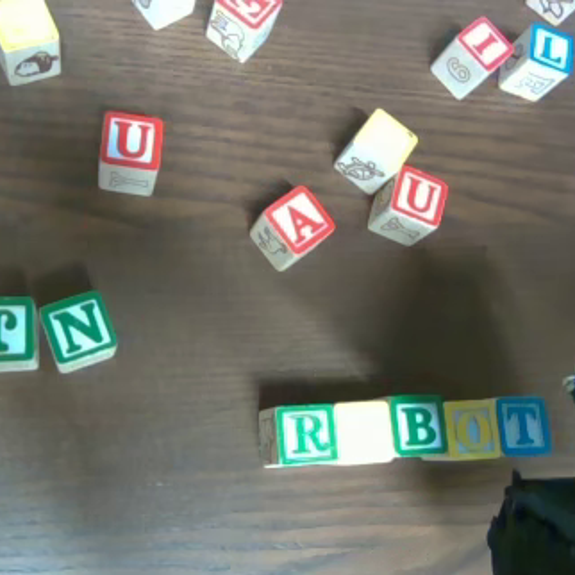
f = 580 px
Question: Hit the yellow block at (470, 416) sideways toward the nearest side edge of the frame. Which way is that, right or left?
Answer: right

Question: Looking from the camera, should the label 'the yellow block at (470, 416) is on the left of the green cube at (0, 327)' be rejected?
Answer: yes

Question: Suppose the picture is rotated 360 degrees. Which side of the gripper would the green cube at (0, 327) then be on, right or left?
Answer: left

